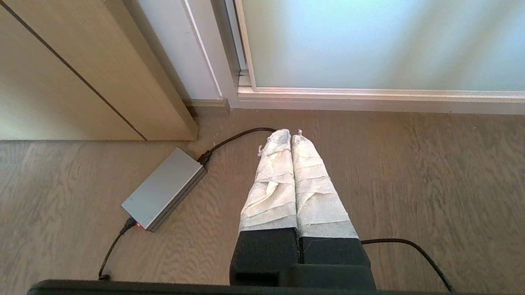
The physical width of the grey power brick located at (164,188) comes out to 11 cm.
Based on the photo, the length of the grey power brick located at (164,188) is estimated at 22 cm.
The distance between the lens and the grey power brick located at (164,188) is 72 cm.
